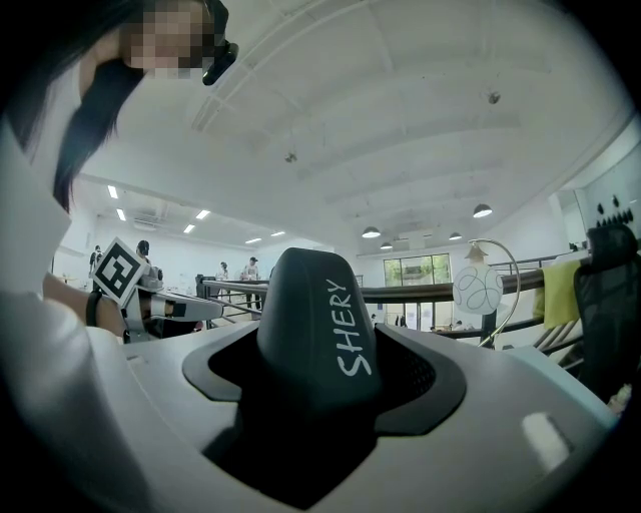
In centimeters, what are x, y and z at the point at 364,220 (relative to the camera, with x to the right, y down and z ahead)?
(159.1, -105.8, 544.6)

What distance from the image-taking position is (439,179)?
3.23 meters

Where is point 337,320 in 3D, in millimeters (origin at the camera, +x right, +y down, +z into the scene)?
(9, 39, 78)

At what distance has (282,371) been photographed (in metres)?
0.06

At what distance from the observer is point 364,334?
0.247 ft

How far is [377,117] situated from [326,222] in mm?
3214

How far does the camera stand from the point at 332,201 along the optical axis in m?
4.57

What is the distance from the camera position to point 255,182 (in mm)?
2754

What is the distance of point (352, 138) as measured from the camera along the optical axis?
255.6cm

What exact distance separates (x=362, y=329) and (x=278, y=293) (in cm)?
5.4

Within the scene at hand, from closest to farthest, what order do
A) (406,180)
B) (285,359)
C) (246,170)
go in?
1. (285,359)
2. (246,170)
3. (406,180)

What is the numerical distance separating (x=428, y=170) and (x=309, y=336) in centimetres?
449.9

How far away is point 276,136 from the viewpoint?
2.32 metres

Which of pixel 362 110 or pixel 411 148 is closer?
pixel 362 110

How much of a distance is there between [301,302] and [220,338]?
51 mm

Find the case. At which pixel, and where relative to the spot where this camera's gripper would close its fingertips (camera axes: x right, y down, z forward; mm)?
[306,302], offset (-1, -23, -23)

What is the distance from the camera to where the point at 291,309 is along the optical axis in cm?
8.2

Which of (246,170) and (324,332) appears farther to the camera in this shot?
(246,170)
